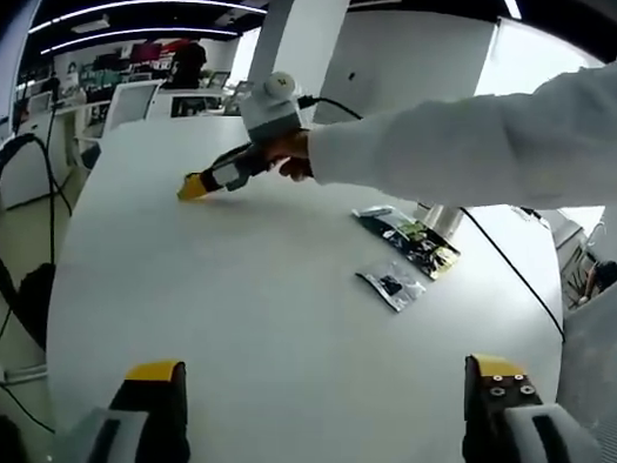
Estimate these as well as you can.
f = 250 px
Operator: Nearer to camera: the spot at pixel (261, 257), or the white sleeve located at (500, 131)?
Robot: white sleeve located at (500, 131)
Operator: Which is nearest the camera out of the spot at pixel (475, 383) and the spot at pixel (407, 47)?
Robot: spot at pixel (475, 383)
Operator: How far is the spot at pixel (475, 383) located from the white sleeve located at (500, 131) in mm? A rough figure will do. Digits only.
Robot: 197
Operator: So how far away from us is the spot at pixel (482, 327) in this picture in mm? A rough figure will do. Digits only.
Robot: 218
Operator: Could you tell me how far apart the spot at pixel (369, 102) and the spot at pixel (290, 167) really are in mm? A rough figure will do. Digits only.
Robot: 3169
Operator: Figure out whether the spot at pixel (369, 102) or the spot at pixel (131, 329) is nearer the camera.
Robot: spot at pixel (131, 329)
